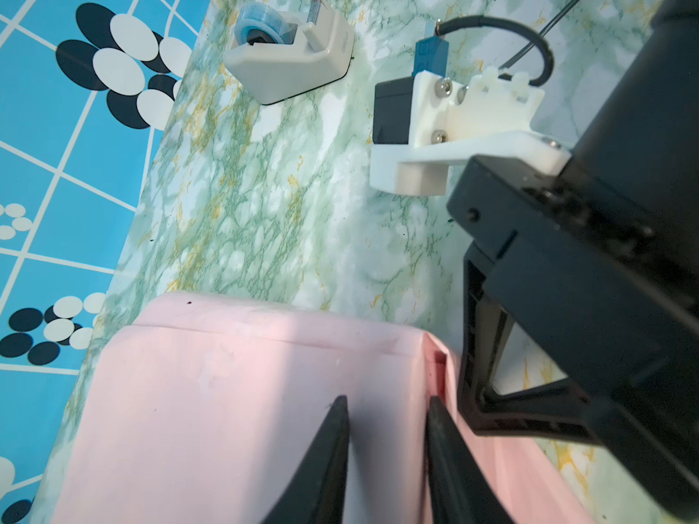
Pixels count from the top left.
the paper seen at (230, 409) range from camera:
0.13 metres
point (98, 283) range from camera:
0.43 metres
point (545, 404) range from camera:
0.09 metres
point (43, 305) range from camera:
0.39 metres
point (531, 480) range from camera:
0.13 metres
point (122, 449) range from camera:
0.16 metres
